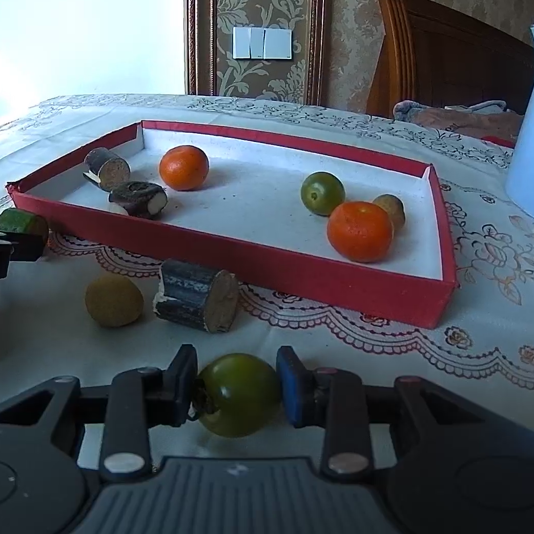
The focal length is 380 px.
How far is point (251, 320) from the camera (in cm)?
20.2
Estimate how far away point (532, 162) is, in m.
0.314
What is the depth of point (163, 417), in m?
0.093
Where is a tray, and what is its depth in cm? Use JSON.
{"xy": [246, 223], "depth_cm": 28.2}
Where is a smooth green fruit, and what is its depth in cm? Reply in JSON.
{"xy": [243, 388], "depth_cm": 11.6}
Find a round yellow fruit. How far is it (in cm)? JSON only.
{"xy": [115, 302], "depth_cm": 18.9}
